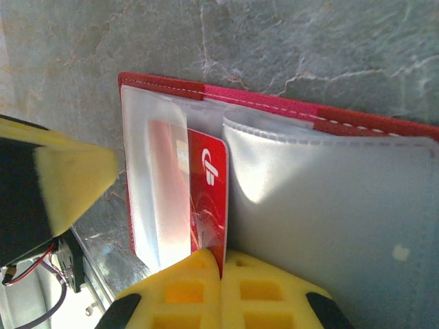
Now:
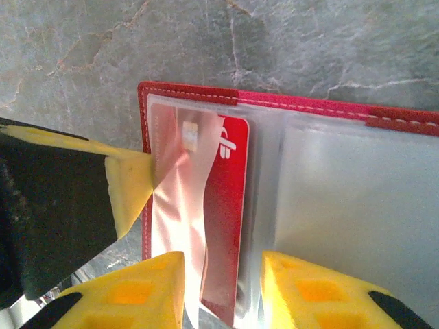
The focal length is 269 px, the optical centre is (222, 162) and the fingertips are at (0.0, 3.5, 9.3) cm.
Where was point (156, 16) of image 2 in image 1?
[141, 6]
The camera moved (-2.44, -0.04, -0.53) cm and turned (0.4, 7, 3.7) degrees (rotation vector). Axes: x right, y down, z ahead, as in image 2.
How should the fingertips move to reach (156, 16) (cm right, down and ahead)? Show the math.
Same point in image 1: (141, 6)
Lens distortion: small
Corrected for the turn = (141, 6) rotated by (-0.4, -7, -3.7) degrees = (94, 8)
Parallax in x = 94 − 156 = -62 px
Pixels from centre = 94 − 222 = -128 px
Depth = (focal length × move right − pixels from centre × move ahead) ÷ parallax = (269 × (-2.44) − (-128) × (-0.53)) ÷ (-62) = (-656.36 − 67.84) ÷ (-62) = -724.2 ÷ (-62) = 11.7 cm
Right of the camera = (x − centre x) × depth ÷ focal length = (156 − 222) × 11.7 ÷ 269 = -2.9 cm
Down from the camera = (y − centre y) × depth ÷ focal length = (16 − 162) × 11.7 ÷ 269 = -6.4 cm
From the fingertips = (right, down, depth) − fingertips = (-2.9, -6.4, 11.7) − (0.0, 3.5, 9.3) = (-2.9, -9.9, 2.4) cm
Would closing now pinch that exact spot? no
